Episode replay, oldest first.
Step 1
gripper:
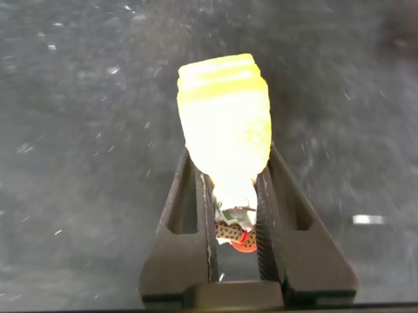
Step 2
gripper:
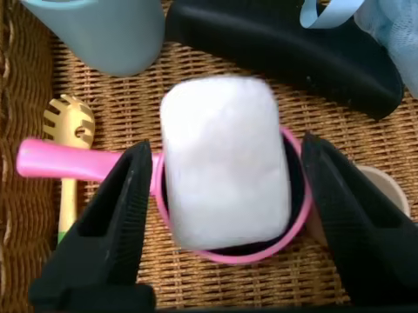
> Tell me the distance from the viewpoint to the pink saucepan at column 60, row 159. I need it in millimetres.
152 mm
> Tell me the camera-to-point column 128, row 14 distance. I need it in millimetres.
161 mm
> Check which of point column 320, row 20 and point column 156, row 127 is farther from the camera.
Point column 156, row 127
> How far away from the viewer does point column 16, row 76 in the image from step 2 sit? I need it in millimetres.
184 mm
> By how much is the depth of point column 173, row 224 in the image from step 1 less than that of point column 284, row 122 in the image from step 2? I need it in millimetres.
148 mm
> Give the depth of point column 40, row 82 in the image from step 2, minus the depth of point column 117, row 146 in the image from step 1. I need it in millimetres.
44 mm
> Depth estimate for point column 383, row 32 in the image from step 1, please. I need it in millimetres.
142 mm
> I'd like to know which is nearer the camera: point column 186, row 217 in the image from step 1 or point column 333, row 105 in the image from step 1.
Point column 186, row 217 in the image from step 1
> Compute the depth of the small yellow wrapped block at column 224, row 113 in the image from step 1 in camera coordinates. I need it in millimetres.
82 mm
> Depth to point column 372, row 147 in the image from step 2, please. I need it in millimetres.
224 mm
